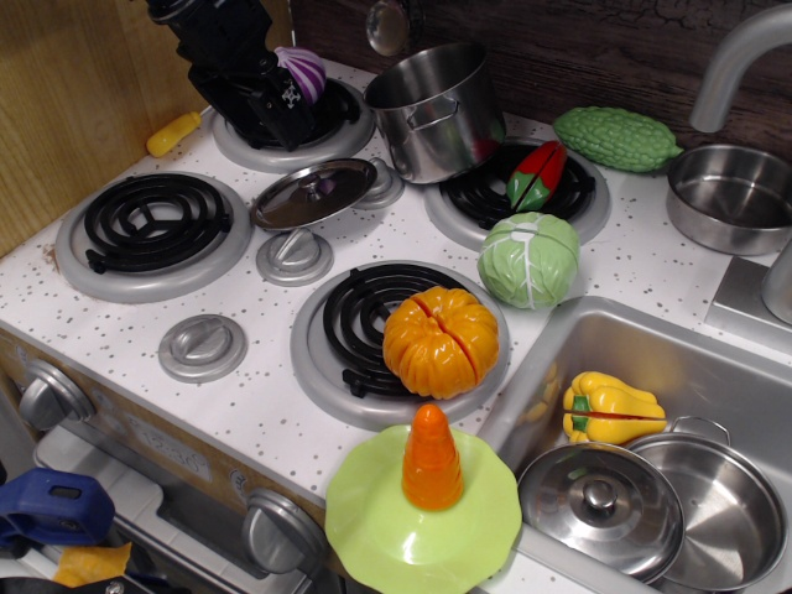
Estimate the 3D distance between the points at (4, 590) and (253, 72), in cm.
29.5
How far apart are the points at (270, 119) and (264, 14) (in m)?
0.063
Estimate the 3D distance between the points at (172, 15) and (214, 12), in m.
0.026
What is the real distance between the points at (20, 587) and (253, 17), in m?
0.332
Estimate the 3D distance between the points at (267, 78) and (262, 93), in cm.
0.9
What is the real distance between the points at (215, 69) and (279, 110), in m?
0.045
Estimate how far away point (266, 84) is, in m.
0.443
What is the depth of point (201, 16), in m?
0.428
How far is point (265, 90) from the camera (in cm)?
44.5
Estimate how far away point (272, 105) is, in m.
0.451
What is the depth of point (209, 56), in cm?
44.4
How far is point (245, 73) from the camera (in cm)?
44.0
